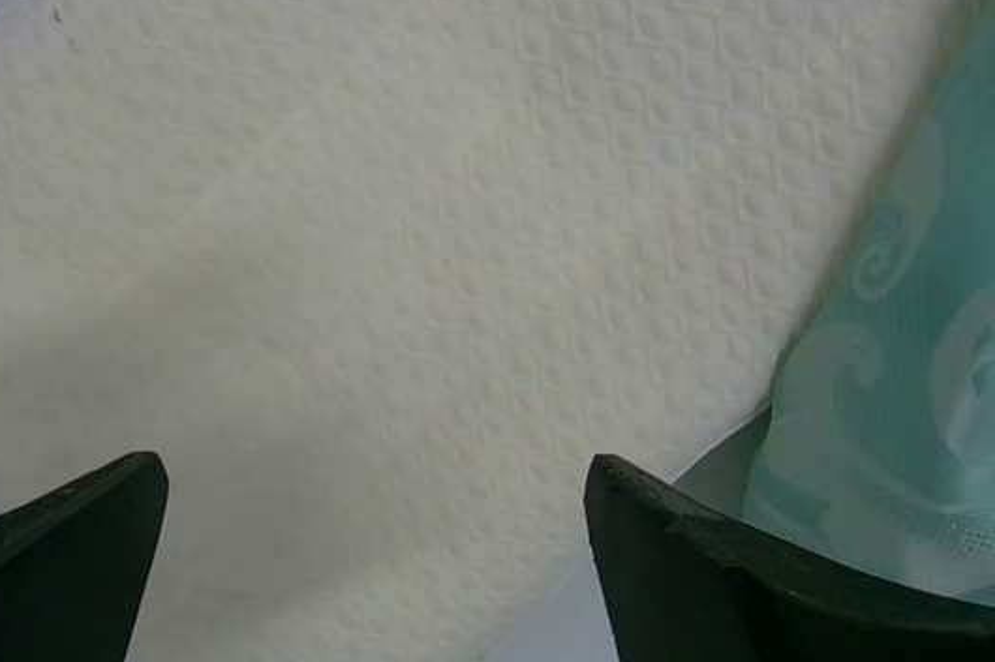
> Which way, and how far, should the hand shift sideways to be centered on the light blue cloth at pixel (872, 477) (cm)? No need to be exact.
right 18 cm
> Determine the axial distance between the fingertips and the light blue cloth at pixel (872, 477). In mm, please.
62 mm
